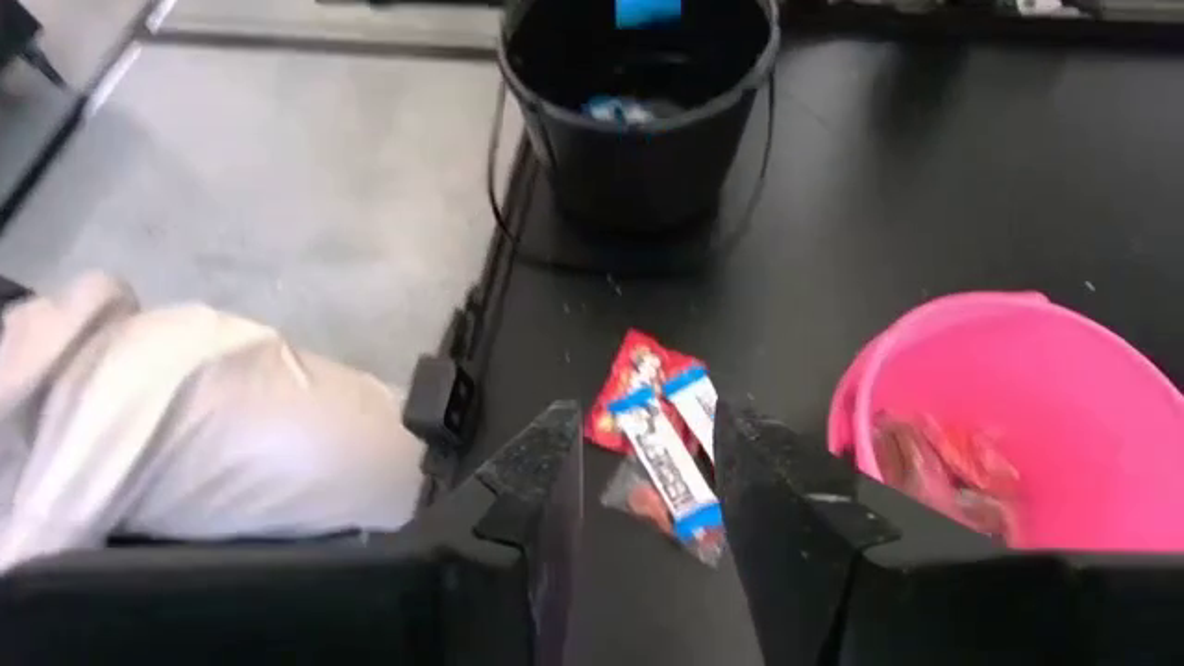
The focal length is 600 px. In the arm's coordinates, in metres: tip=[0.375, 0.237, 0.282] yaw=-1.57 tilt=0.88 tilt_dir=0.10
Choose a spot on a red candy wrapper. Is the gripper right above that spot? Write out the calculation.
Red candy wrapper: pixel (648, 363)
Where the gripper would land: (663, 594)
Offset right in the picture ≈ -0.003 m
Offset up in the picture ≈ 0.141 m
Picture right, in the arm's axes = (cos(yaw), sin(yaw)) = (cos(-1.57), sin(-1.57)) = (0.001, -1.000)
Picture up, in the arm's axes = (-sin(yaw), cos(yaw)) = (1.000, 0.001)
Move = offset right × picture right + offset up × picture up = -0.003 × (0.001, -1.000) + 0.141 × (1.000, 0.001) = (0.141, 0.003) m
New position = tip + move = (0.375, 0.237) + (0.141, 0.003) = (0.516, 0.240) m
Length of the move = √(0.141² + 0.003²) = 0.141 m
Lined up (within 0.02 m)? 0.141 ≥ 0.02, so no
